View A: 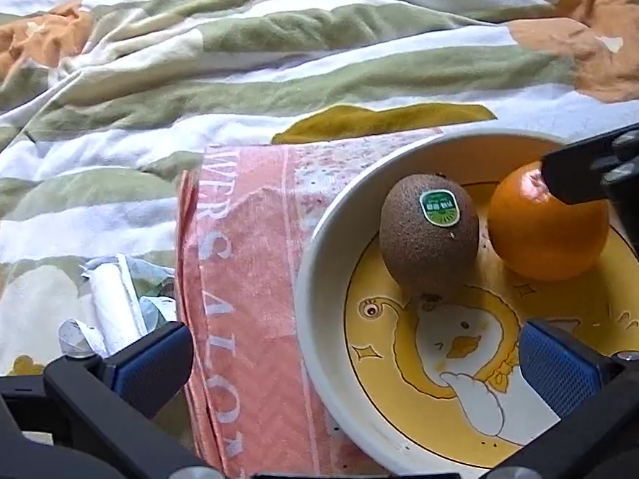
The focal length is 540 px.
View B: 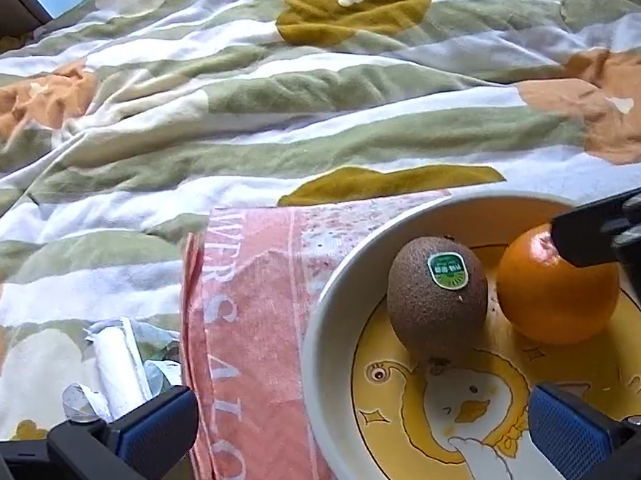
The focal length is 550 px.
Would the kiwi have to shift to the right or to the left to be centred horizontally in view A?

left

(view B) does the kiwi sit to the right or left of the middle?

right

